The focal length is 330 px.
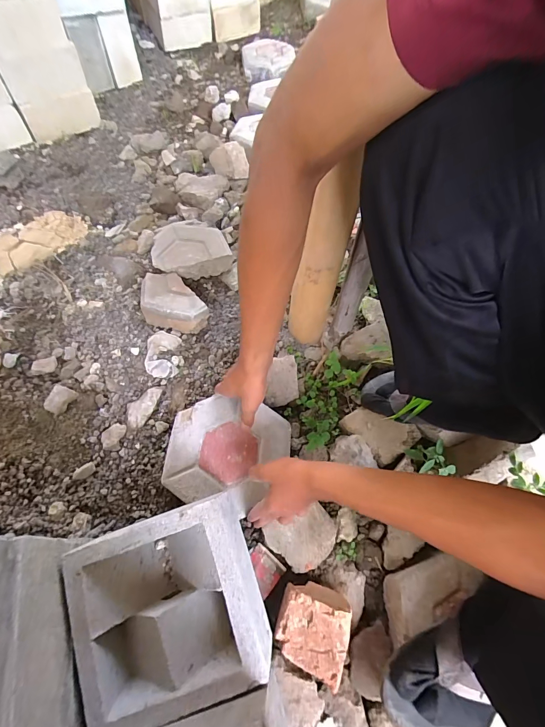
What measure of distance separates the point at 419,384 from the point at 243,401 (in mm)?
244

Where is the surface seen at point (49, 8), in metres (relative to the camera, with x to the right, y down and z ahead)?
(-0.500, -0.796, 0.739)

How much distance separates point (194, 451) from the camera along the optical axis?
1.749 ft

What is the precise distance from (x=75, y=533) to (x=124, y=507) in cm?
7.7

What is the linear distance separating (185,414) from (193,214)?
57.0 cm

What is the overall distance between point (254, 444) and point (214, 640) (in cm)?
25.4

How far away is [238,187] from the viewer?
0.925 meters

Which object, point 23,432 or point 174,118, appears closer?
point 23,432

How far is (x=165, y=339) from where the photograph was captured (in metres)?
0.645

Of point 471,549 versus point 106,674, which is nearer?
point 471,549

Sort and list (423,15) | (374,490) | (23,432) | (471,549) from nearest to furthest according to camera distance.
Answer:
(423,15) < (471,549) < (374,490) < (23,432)

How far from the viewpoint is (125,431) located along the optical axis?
23.15 inches

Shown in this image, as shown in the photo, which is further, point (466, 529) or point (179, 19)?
point (179, 19)

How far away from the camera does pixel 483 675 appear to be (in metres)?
0.360

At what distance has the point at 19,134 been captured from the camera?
36.23 inches

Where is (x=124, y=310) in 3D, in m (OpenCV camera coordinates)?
(-0.311, -0.111, 0.691)

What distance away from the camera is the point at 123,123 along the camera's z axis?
1.046 m

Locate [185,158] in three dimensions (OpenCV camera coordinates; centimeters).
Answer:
(-25.4, -59.7, 95.9)

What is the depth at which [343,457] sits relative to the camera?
54.7 centimetres

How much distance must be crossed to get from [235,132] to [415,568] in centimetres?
113.0

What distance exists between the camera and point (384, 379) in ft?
2.098

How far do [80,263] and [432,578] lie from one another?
2.992 feet

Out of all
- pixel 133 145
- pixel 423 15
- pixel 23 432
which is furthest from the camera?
pixel 133 145
